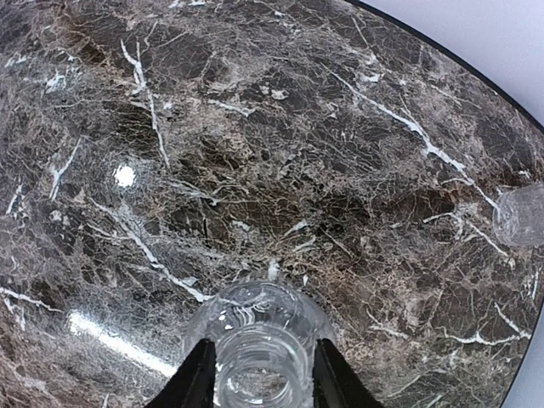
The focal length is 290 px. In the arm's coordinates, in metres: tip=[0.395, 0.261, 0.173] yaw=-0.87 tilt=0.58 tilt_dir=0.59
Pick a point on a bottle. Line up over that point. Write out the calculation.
Bottle: at (508, 225)
Where the gripper would land: (252, 287)
Error right in the image ≈ 0.316 m
Error up in the image ≈ 0.050 m
Image right, in the arm's axes = (cos(yaw), sin(yaw)) = (cos(-0.87), sin(-0.87)) = (0.645, -0.764)
Image up, in the arm's axes = (-sin(yaw), cos(yaw)) = (0.764, 0.645)
Move = error right · image right + error up · image up = 0.316 · (0.645, -0.764) + 0.050 · (0.764, 0.645) = (0.242, -0.209) m
New position = tip + move = (0.395, 0.261) + (0.242, -0.209) = (0.637, 0.052) m
Distance to move = √(0.242² + (-0.209)²) = 0.320 m
Lined up to begin with (within 0.02 m)? 0.320 ≥ 0.02, so no
